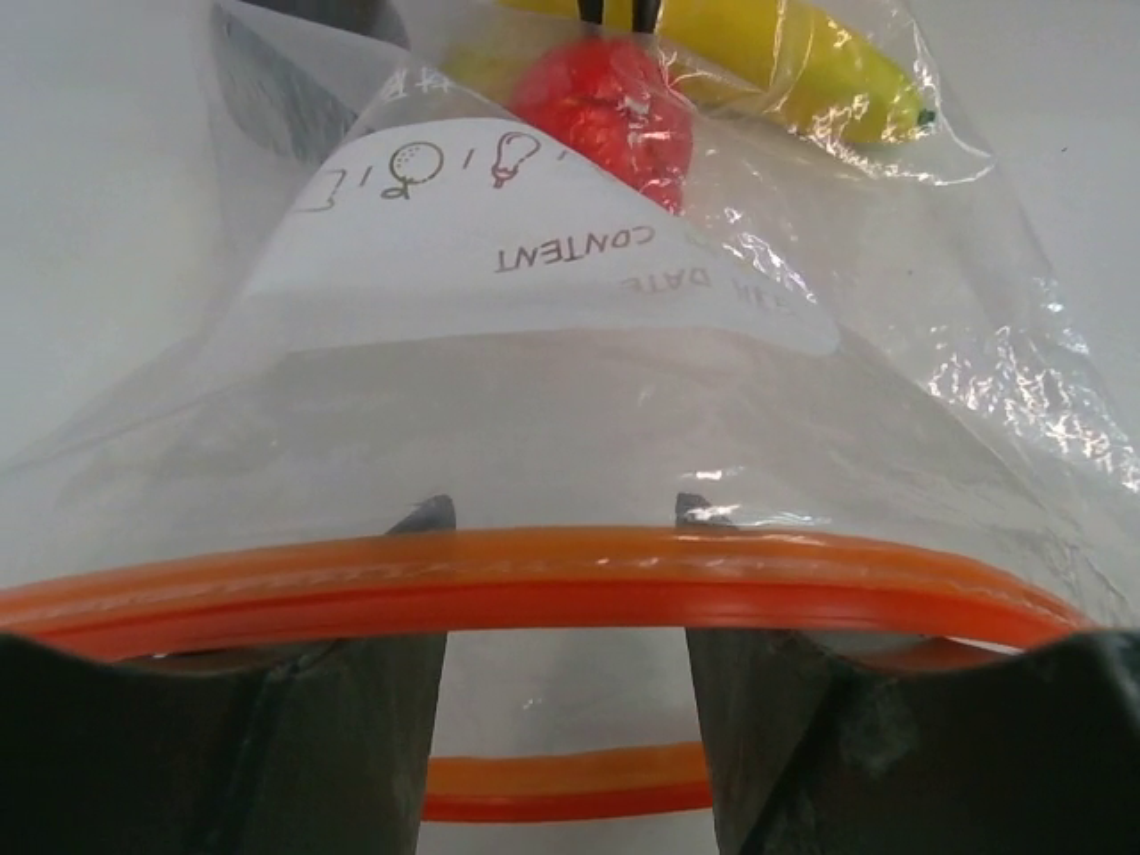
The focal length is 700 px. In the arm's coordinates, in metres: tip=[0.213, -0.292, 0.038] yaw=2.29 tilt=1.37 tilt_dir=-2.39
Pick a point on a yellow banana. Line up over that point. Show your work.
Yellow banana: at (806, 72)
Going straight down, the gripper lands at: (586, 556)
Error right in the picture ≈ 0.073 m
Error up in the picture ≈ 0.138 m
Picture right, in the arm's axes = (cos(yaw), sin(yaw)) = (cos(2.29), sin(2.29)) = (-0.659, 0.752)
Picture up, in the arm's axes = (-sin(yaw), cos(yaw)) = (-0.752, -0.659)
Move = error right × picture right + error up × picture up = 0.073 × (-0.659, 0.752) + 0.138 × (-0.752, -0.659) = (-0.152, -0.036) m
New position = tip + move = (0.213, -0.292) + (-0.152, -0.036) = (0.061, -0.328) m
Distance to move = √((-0.152)² + (-0.036)²) = 0.156 m
Lined up to begin with (within 0.02 m)? 0.156 ≥ 0.02, so no
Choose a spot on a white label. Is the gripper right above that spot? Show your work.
White label: at (456, 227)
Going straight down, the gripper lands at: (586, 556)
Error right in the picture ≈ -0.012 m
Error up in the picture ≈ 0.040 m
Picture right, in the arm's axes = (cos(yaw), sin(yaw)) = (cos(2.29), sin(2.29)) = (-0.659, 0.752)
Picture up, in the arm's axes = (-sin(yaw), cos(yaw)) = (-0.752, -0.659)
Move = error right × picture right + error up × picture up = -0.012 × (-0.659, 0.752) + 0.040 × (-0.752, -0.659) = (-0.022, -0.035) m
New position = tip + move = (0.213, -0.292) + (-0.022, -0.035) = (0.191, -0.327) m
Distance to move = √((-0.022)² + (-0.035)²) = 0.041 m
Lined up (within 0.02 m)? 0.041 ≥ 0.02, so no
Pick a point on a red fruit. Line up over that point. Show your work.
Red fruit: at (595, 93)
Going straight down, the gripper lands at: (586, 556)
Error right in the picture ≈ 0.011 m
Error up in the picture ≈ 0.116 m
Picture right, in the arm's axes = (cos(yaw), sin(yaw)) = (cos(2.29), sin(2.29)) = (-0.659, 0.752)
Picture up, in the arm's axes = (-sin(yaw), cos(yaw)) = (-0.752, -0.659)
Move = error right × picture right + error up × picture up = 0.011 × (-0.659, 0.752) + 0.116 × (-0.752, -0.659) = (-0.094, -0.068) m
New position = tip + move = (0.213, -0.292) + (-0.094, -0.068) = (0.119, -0.360) m
Distance to move = √((-0.094)² + (-0.068)²) = 0.116 m
Lined up to begin with (within 0.02 m)? 0.116 ≥ 0.02, so no
